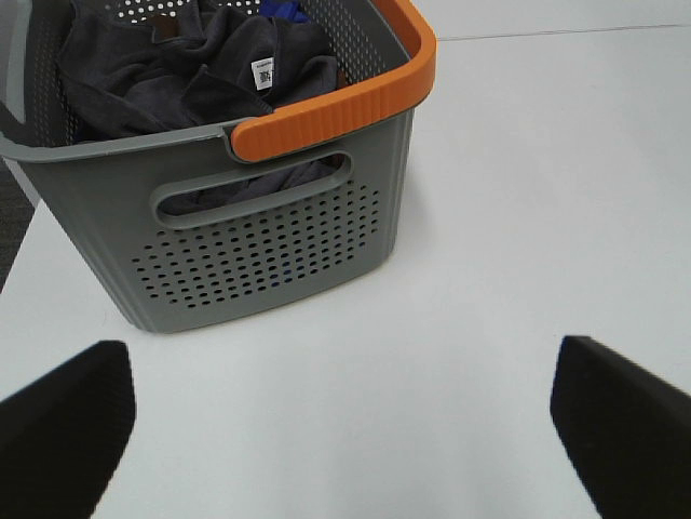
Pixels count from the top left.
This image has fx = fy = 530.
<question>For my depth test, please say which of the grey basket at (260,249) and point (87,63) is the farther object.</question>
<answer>Point (87,63)</answer>
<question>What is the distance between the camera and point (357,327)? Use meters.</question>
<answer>0.414 meters</answer>
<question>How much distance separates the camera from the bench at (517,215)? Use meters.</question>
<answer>0.489 meters</answer>
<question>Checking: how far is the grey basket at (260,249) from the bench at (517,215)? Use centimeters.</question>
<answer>25.4 centimeters</answer>
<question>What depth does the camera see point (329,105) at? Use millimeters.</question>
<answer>282 millimeters</answer>
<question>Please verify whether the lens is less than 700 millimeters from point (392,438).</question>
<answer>Yep</answer>
